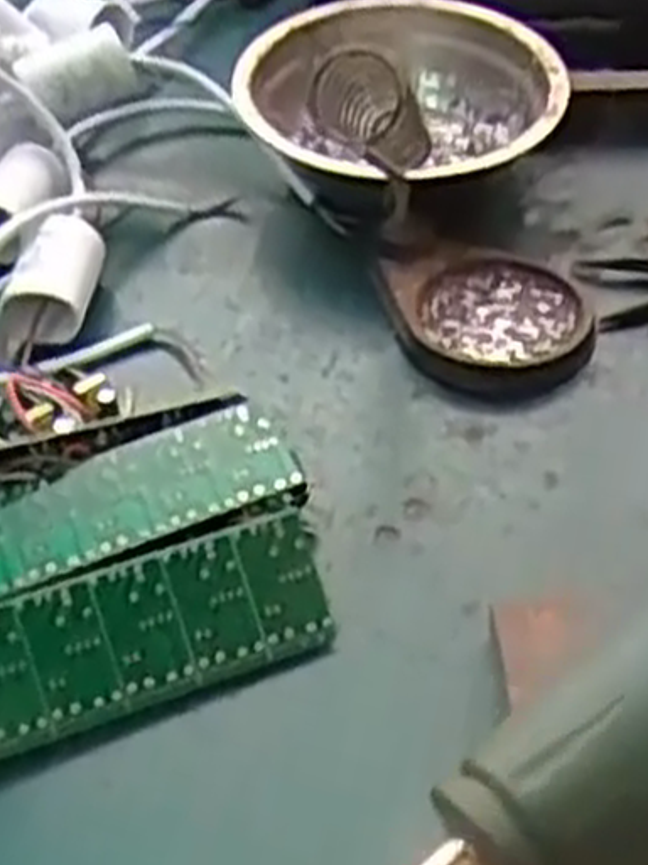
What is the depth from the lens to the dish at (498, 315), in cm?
46.4
